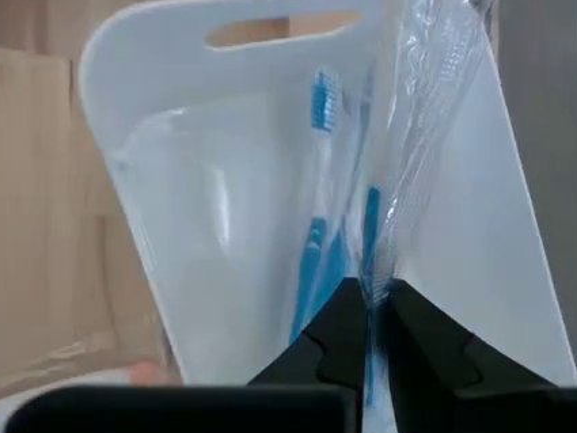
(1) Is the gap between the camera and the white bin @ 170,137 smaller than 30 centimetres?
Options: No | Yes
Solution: Yes
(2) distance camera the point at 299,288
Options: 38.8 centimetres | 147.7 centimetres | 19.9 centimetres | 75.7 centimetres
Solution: 19.9 centimetres
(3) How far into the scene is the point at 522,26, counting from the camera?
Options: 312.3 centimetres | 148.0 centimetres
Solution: 148.0 centimetres
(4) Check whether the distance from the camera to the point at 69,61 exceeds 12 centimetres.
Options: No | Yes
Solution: Yes
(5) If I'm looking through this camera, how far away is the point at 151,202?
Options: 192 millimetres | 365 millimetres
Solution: 192 millimetres
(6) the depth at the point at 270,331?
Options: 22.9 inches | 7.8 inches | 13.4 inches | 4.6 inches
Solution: 7.8 inches
